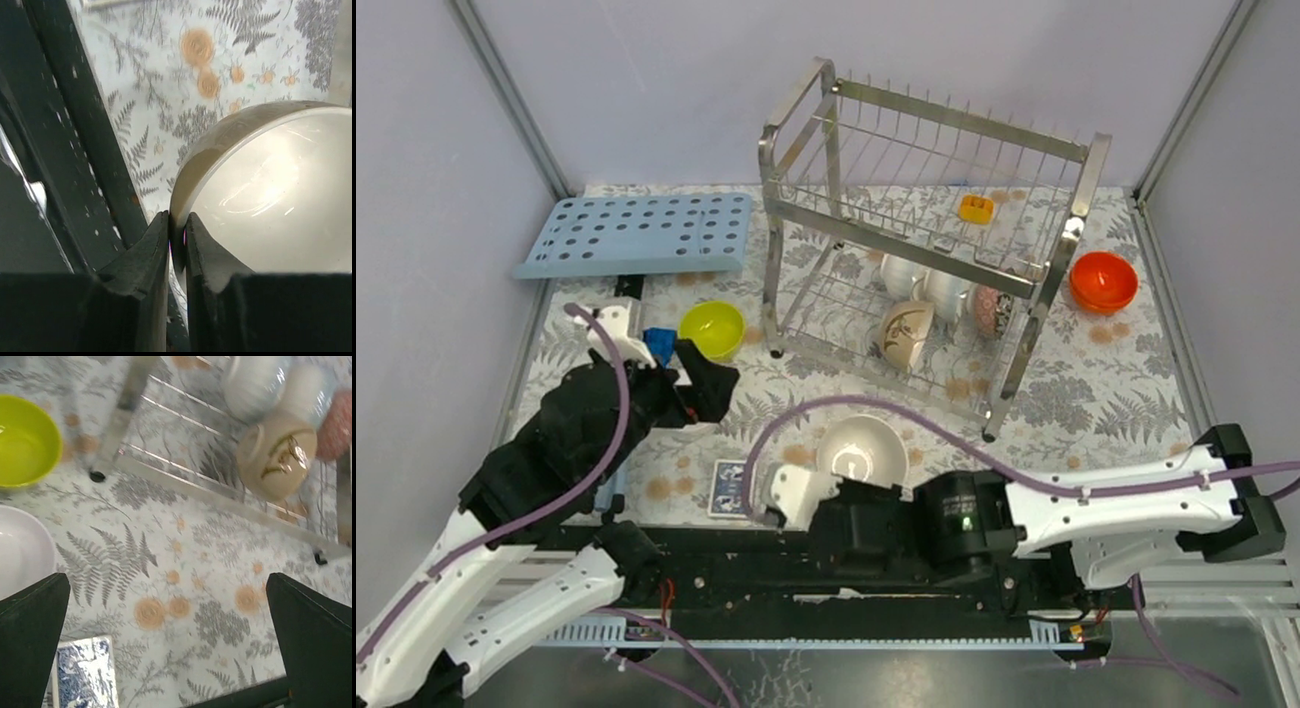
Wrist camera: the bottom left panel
Tell me the gap between the fingertips and the yellow-green bowl located at (3, 440). Measure in m. Format: JSON
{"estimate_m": 0.349}

